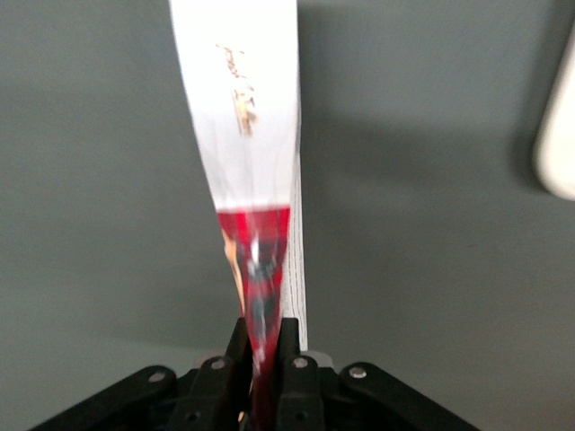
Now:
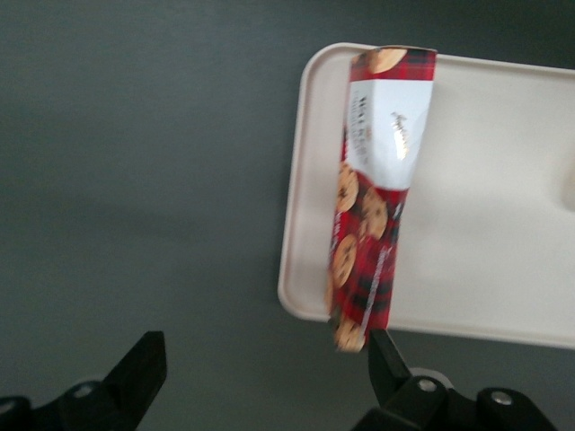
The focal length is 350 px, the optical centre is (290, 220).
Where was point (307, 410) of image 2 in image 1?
[525, 349]
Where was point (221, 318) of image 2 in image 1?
[411, 215]
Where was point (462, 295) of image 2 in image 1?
out of view
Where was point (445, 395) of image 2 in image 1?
on the gripper
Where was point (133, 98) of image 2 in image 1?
out of view
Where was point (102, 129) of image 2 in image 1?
out of view
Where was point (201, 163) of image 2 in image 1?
out of view
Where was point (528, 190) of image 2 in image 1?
out of view
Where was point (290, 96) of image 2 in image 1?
out of view
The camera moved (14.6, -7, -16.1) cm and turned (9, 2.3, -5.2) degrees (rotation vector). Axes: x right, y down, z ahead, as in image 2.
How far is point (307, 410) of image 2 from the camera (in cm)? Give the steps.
Match in image 1: (525, 349)
Lens distortion: small
Corrected for the turn = (525, 349) rotated by (-9, -2.3, 5.2) degrees = (507, 433)
Shift in x = 507 − 307 = 200 px
Pixels from centre = 507 − 290 = 217 px
Depth = (focal length × move right − pixels from centre × move ahead) / shift = (350 × 14.6 − 217 × (-16.1)) / 200 = (5110 − (-3493.7)) / 200 = 8603.7 / 200 = 43.0 cm
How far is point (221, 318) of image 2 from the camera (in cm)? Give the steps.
Match in image 1: (411, 215)
Lens distortion: small
Corrected for the turn = (411, 215) rotated by (-9, -2.3, 5.2) degrees = (394, 280)
Shift in x = 394 − 221 = 173 px
Pixels from centre = 394 − 290 = 104 px
Depth = (focal length × move right − pixels from centre × move ahead) / shift = (350 × 14.6 − 104 × (-16.1)) / 173 = (5110 − (-1674.4)) / 173 = 6784.4 / 173 = 39.2 cm
